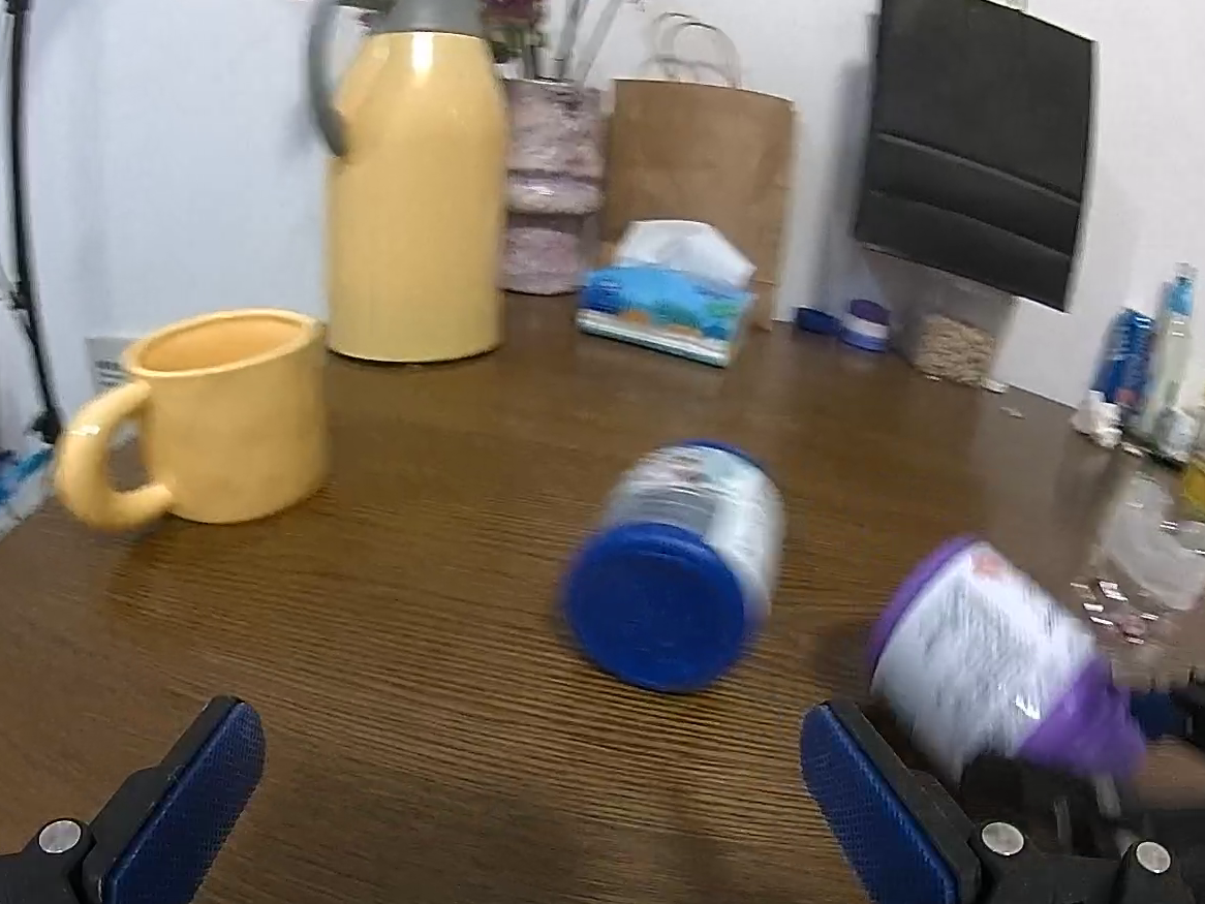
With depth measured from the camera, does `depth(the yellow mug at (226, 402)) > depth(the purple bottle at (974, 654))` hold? Yes.
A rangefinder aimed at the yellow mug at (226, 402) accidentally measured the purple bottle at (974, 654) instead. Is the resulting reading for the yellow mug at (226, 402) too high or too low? Too low.
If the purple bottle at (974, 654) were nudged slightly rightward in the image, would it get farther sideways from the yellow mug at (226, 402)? Yes.
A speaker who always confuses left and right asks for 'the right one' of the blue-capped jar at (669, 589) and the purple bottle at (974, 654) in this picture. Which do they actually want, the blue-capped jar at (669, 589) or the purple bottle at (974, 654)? The blue-capped jar.
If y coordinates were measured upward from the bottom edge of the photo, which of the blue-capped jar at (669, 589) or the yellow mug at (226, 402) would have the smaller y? The blue-capped jar.
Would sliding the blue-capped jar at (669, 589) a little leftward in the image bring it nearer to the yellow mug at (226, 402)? Yes.
